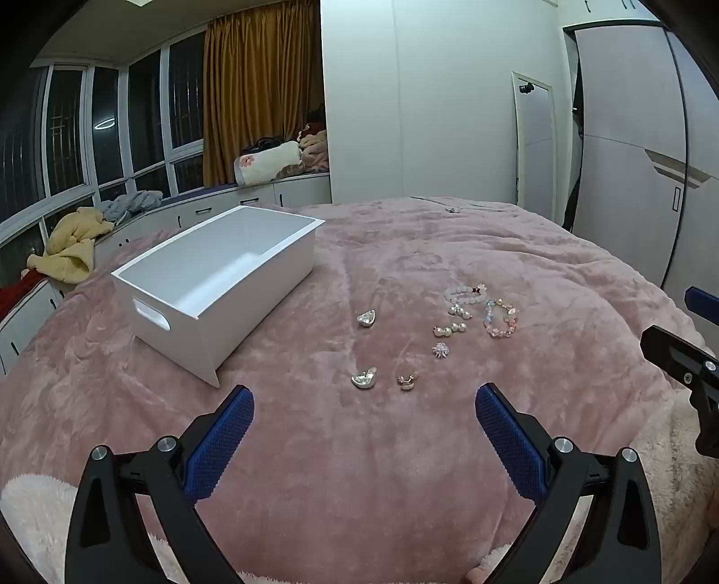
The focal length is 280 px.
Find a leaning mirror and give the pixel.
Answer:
[534, 143]

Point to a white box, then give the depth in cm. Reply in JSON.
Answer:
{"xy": [265, 287], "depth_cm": 33.6}

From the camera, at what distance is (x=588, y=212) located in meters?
1.37

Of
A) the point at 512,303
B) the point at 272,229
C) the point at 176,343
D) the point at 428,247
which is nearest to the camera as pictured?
the point at 176,343

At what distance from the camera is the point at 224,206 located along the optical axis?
1619 mm

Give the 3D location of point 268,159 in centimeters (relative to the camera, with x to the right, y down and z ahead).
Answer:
(-58.6, -94.6, 147.9)

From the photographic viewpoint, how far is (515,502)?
6.52 inches

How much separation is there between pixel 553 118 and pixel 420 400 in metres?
2.17

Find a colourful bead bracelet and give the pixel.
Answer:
(499, 318)

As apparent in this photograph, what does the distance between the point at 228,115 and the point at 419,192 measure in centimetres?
163.8

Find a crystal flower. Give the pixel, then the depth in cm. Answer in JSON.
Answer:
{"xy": [439, 350], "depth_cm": 32.4}

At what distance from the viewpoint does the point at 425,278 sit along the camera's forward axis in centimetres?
46.7

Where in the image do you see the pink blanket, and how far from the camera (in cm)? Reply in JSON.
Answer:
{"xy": [359, 471], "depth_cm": 20.1}

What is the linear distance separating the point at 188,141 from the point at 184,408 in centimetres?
261.2

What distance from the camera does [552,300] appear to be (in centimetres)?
38.9

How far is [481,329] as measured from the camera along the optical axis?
354mm

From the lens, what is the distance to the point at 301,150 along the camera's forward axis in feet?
5.06

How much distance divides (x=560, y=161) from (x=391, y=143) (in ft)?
4.31

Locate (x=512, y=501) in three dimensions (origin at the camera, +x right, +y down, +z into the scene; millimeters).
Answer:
(128, 163, 167)

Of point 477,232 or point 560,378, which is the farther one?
point 477,232

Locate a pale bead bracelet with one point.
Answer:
[464,294]

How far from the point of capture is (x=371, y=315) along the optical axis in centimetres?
37.3

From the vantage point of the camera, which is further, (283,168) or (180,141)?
(180,141)
